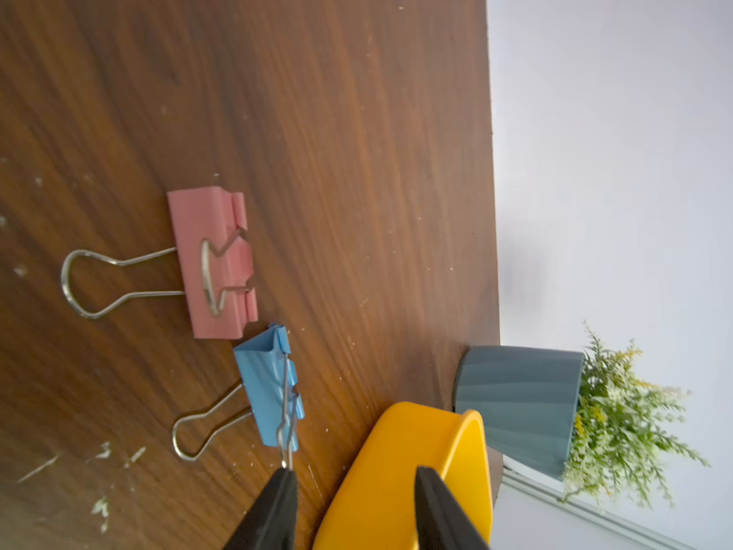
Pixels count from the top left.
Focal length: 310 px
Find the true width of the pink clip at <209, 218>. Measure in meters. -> 0.028 meters
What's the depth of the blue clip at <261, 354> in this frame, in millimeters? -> 133 millimeters
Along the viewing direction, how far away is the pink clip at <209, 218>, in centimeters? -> 10.8 centimeters
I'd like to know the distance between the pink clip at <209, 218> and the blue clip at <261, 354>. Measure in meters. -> 0.056 meters
